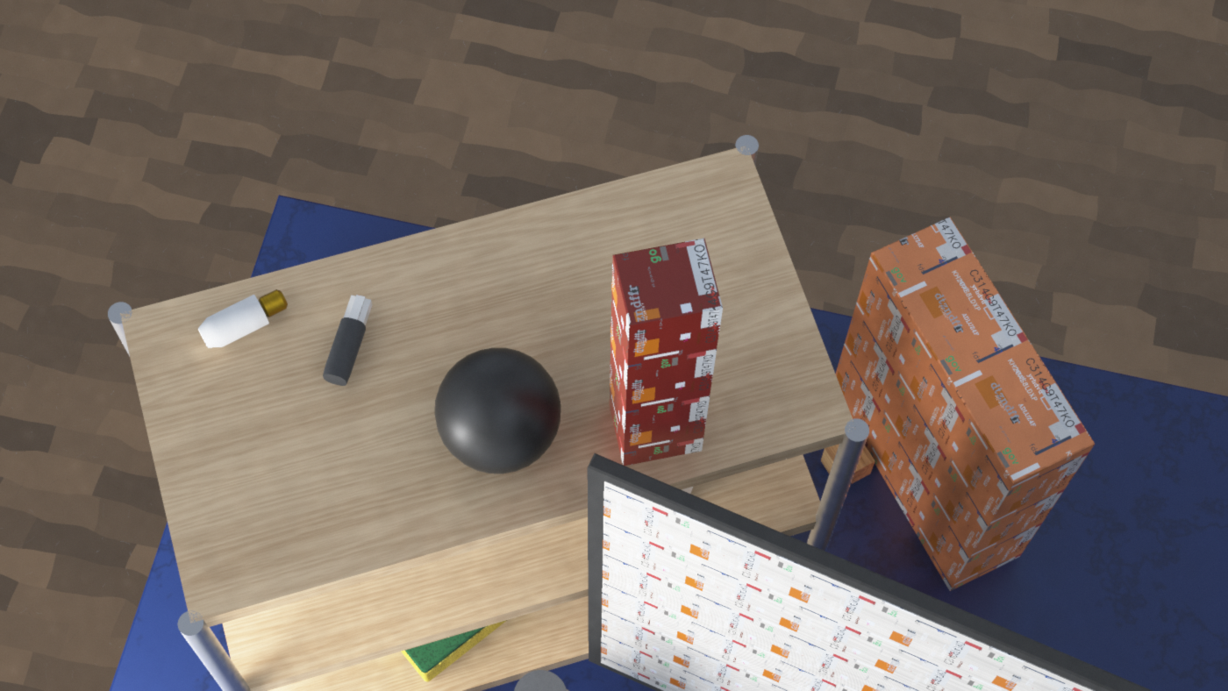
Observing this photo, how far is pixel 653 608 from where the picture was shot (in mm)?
1067

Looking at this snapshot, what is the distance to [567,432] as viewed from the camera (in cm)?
105.4

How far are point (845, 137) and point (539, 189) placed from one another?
404 millimetres

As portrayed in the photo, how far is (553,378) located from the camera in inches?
42.02

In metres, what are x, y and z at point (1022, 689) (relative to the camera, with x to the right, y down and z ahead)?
(0.194, 0.163, 0.919)

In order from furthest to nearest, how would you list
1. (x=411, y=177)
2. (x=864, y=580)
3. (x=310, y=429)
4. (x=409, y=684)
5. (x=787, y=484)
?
(x=411, y=177) > (x=409, y=684) > (x=787, y=484) > (x=310, y=429) > (x=864, y=580)

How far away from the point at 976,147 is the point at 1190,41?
34.0 cm

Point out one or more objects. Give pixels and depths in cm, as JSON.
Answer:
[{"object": "ball", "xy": [497, 410], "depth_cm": 99.0}, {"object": "box", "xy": [662, 349], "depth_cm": 91.1}]

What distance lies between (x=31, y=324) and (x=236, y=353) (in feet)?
4.646

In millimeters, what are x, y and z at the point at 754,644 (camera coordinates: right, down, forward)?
(76, 161, 1043)

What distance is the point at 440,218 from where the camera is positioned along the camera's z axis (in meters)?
2.457

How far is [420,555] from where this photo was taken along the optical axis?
1.025m

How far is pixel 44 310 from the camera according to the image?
7.872 ft

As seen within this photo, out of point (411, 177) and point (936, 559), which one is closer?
point (936, 559)

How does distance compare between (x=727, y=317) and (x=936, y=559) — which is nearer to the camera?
(x=727, y=317)

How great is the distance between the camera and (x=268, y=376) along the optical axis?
106.6cm

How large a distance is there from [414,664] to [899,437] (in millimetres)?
359

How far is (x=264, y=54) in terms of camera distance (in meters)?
2.553
